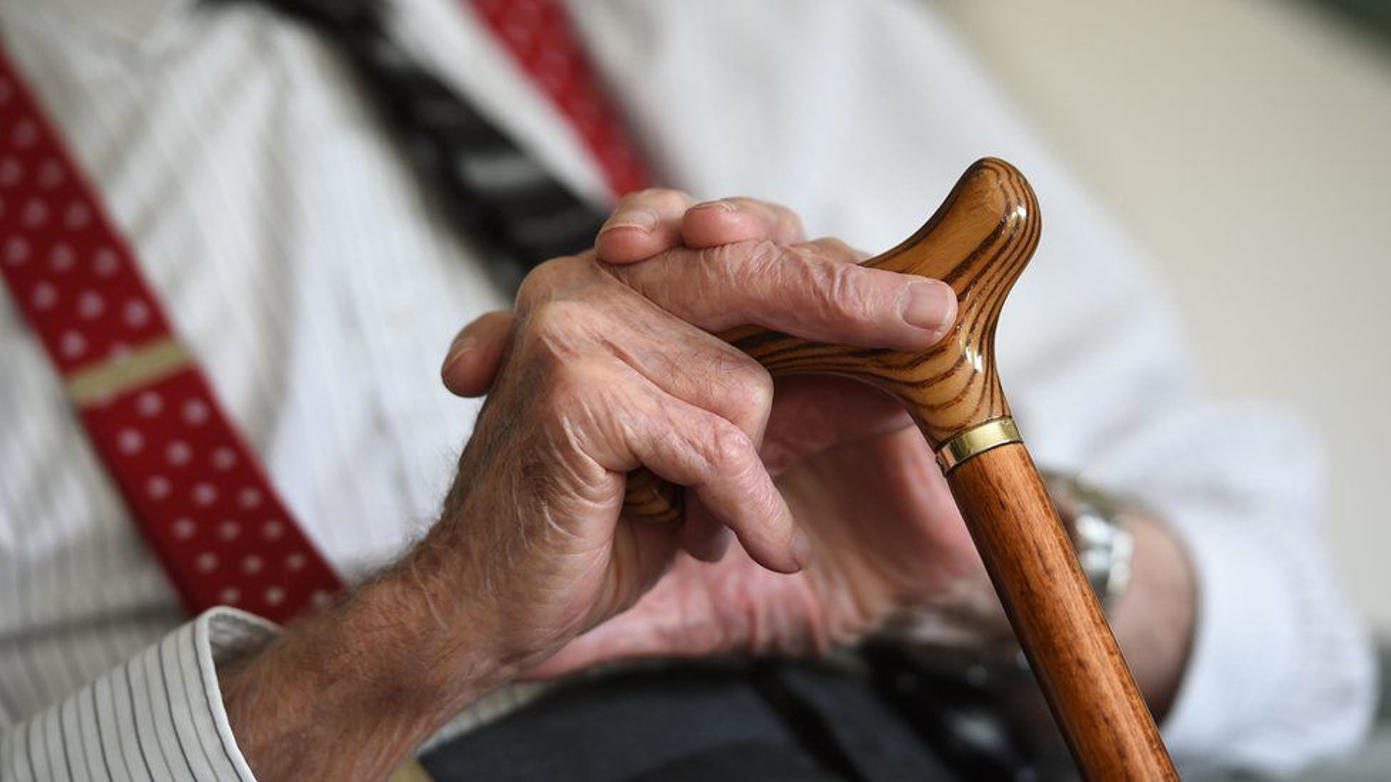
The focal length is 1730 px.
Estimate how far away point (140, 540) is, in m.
0.591
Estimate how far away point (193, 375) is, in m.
0.611
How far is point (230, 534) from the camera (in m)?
0.579
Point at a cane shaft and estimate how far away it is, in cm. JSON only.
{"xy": [1058, 617], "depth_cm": 44.1}
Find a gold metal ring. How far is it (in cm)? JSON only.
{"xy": [976, 442], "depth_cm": 45.1}
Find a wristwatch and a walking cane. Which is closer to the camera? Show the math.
Wristwatch: pixel (1095, 533), depth ≈ 62.1 cm
Walking cane: pixel (988, 466), depth ≈ 44.9 cm
Depths: 44.9 < 62.1
Answer: walking cane
